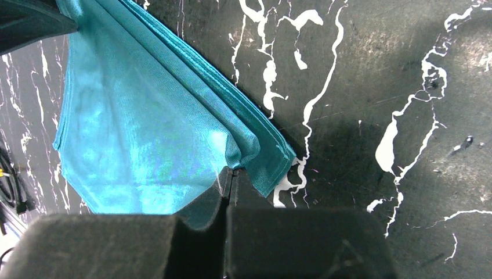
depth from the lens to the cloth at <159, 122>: 8.0 inches
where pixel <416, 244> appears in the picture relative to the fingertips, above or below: below
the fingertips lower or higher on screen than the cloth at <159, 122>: lower
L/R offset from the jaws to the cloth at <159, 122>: left by 2.4 inches
